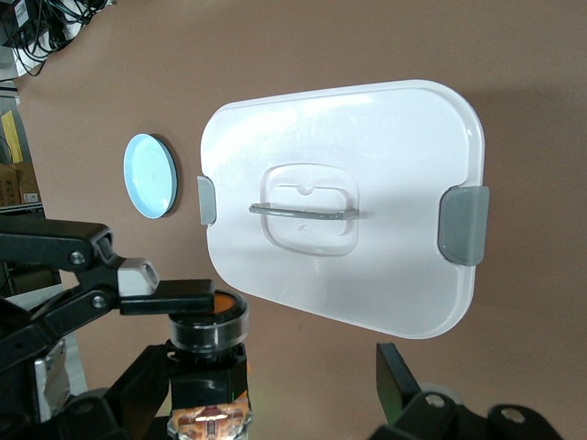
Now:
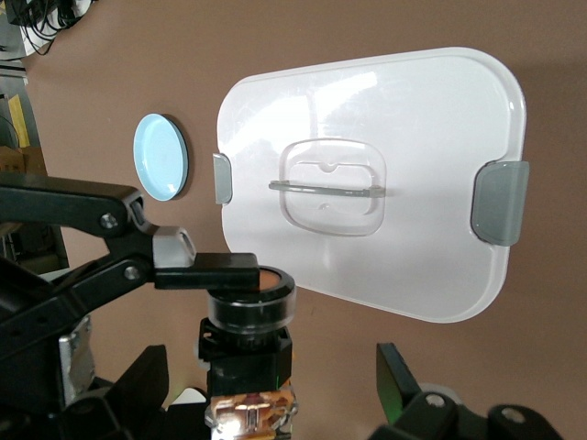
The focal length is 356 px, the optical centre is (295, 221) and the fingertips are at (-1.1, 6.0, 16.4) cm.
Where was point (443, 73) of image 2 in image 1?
[407, 104]
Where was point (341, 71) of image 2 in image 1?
[314, 100]
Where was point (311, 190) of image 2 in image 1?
[289, 214]
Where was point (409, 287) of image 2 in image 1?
[383, 305]
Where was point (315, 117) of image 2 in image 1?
[292, 143]
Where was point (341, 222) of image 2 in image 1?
[319, 242]
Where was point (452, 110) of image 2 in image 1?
[417, 138]
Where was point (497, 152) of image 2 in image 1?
[459, 178]
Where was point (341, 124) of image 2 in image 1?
[316, 149]
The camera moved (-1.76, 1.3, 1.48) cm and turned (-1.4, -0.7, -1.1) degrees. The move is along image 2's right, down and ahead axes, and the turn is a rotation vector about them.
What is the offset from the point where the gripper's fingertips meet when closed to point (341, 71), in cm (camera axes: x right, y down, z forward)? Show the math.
Same point in image 1: (314, 100)
Lens distortion: small
With the camera's turn undone = (314, 100) rotated by (1.4, 0.7, 1.1) degrees = (321, 91)
Disparity in x = 321 − 341 = -20 px
Pixels from centre = 321 − 295 = 26 px
Depth = (focal length × move right − pixels from centre × move ahead) ÷ disparity = (356 × (-1.76) − 26 × 1.48) ÷ (-20) = (-626.56 − 38.48) ÷ (-20) = -665.04 ÷ (-20) = 33.3 cm
Right of the camera ≈ 4.3 cm
Down from the camera ≈ -14.2 cm
Offset = (right, down, depth) − fingertips = (4.3, -14.2, 33.3) − (-1.1, 6.0, 16.4) = (5.4, -20.2, 16.9) cm
Between the fingers? no
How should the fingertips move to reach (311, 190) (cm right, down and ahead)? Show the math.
Same point in image 1: (289, 214)
Lens distortion: small
With the camera's turn undone = (289, 214) rotated by (1.4, 0.7, 1.1) degrees = (294, 205)
Disparity in x = 294 − 311 = -17 px
Pixels from centre = 294 − 295 = -1 px
Depth = (focal length × move right − pixels from centre × move ahead) ÷ disparity = (356 × (-1.76) − (-1) × 1.48) ÷ (-17) = (-626.56 − (-1.48)) ÷ (-17) = -625.08 ÷ (-17) = 36.8 cm
Right of the camera = (x − centre x) × depth ÷ focal length = (311 − 295) × 36.8 ÷ 356 = 1.7 cm
Down from the camera = (y − centre y) × depth ÷ focal length = (190 − 221) × 36.8 ÷ 356 = -3.2 cm
Offset = (right, down, depth) − fingertips = (1.7, -3.2, 36.8) − (-1.1, 6.0, 16.4) = (2.8, -9.2, 20.4) cm
Between the fingers? no
